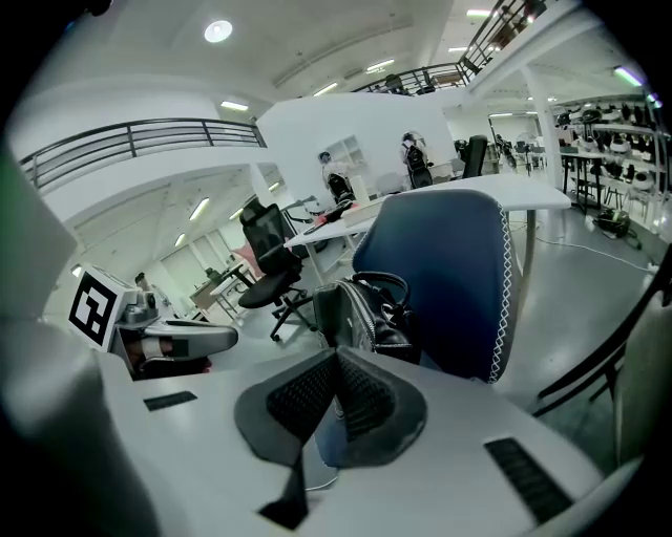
* **3D dist point (192, 273) to point (258, 169):** 3.61 metres
* **nearest pick (point (269, 286), point (208, 239)):** point (269, 286)
* **straight-line distance point (269, 286) to point (390, 135):** 3.28 metres
* **which farther point (231, 189) vs point (315, 347):** point (231, 189)
* **how much farther point (192, 273) is than point (390, 135):** 1.41 metres
